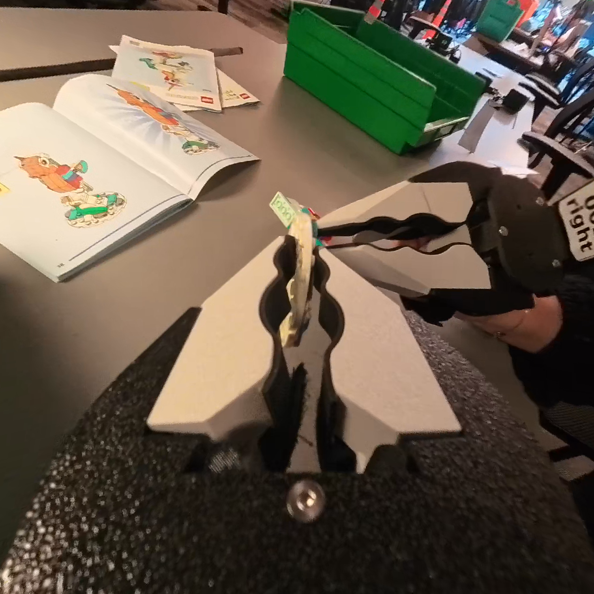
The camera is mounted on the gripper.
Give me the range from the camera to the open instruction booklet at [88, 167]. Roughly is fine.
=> In this image, the depth of the open instruction booklet at [88, 167] is roughly 26 cm.
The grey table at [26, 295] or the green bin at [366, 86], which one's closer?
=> Looking at the green bin at [366, 86] and the grey table at [26, 295], what sits nearer the lens is the grey table.
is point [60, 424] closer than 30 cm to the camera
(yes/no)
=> Yes
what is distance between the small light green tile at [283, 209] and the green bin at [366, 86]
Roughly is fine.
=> Straight-line distance, the small light green tile at [283, 209] to the green bin at [366, 86]: 31 cm.
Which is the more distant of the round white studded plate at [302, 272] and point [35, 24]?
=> Out of the round white studded plate at [302, 272] and point [35, 24], the one further from the camera is point [35, 24].
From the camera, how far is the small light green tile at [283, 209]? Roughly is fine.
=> Seen from the camera, the small light green tile at [283, 209] lies at a depth of 29 cm.
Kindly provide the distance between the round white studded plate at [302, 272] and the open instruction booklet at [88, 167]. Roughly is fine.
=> The 3D distance between the round white studded plate at [302, 272] and the open instruction booklet at [88, 167] comes to 24 cm.
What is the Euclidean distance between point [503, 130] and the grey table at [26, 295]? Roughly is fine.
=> Straight-line distance, point [503, 130] to the grey table at [26, 295]: 129 cm.
